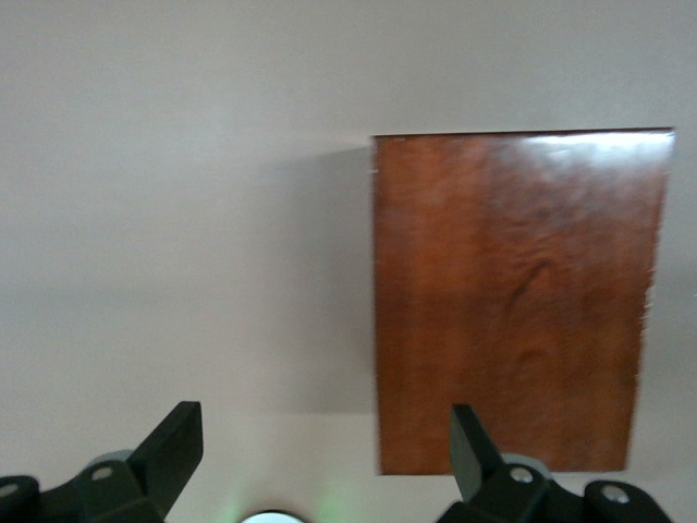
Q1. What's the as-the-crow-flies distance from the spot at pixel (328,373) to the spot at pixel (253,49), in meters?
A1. 0.473

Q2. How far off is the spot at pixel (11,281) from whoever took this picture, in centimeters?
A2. 64.5

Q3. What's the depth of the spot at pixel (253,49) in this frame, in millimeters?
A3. 555

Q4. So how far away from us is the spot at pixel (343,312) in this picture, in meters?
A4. 0.631

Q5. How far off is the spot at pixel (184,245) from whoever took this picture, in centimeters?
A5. 62.0

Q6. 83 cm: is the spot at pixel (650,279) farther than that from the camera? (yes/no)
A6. No.

